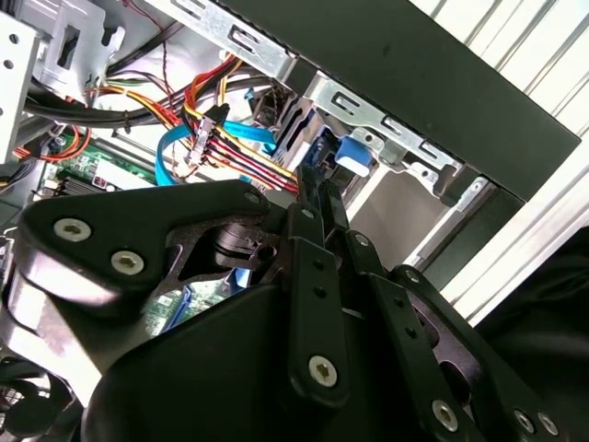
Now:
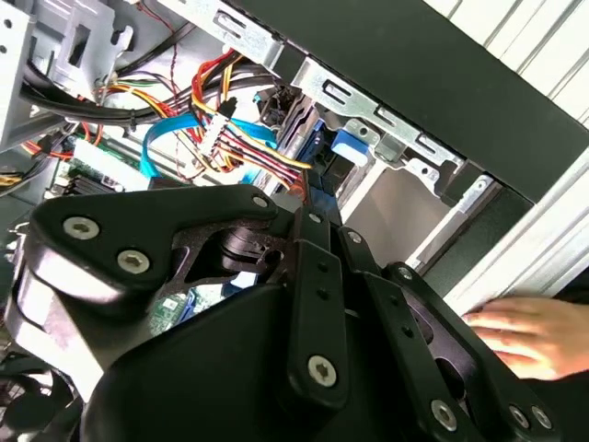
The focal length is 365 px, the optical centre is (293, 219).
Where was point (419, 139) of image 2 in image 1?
[422, 146]
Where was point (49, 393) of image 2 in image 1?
[47, 395]
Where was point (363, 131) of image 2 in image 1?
[369, 138]
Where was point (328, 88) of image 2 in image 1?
[338, 100]
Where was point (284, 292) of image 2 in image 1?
on the gripper
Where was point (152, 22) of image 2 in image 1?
[138, 18]
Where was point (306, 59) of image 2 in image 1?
[318, 72]
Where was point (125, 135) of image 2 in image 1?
[114, 135]
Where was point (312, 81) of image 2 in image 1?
[323, 93]
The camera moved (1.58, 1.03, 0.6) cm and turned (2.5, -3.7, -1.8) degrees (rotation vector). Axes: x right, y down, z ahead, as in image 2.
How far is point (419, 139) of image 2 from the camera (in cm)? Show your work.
In image 1: (422, 146)
Lens distortion: small
Corrected for the turn = (422, 146) rotated by (-2.5, 3.7, 1.8) degrees = (450, 165)
Parallax in x = 450 - 419 = 31 px
Pixels from centre = 450 - 293 = 157 px
Depth = (focal length * move right - pixels from centre * move ahead) / parallax = (365 * 1.58 - 157 * 0.6) / 31 = (576.7 - 94.2) / 31 = 482.5 / 31 = 15.6 cm
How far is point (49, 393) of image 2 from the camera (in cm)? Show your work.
In image 1: (47, 395)
Lens distortion: small
Corrected for the turn = (47, 395) rotated by (-2.5, 3.7, 1.8) degrees = (70, 400)
Parallax in x = 70 - 49 = 21 px
Pixels from centre = 70 - 293 = -223 px
Depth = (focal length * move right - pixels from centre * move ahead) / parallax = (365 * 1.58 - (-223) * 0.6) / 21 = (576.7 - (-133.8)) / 21 = 710.5 / 21 = 33.8 cm
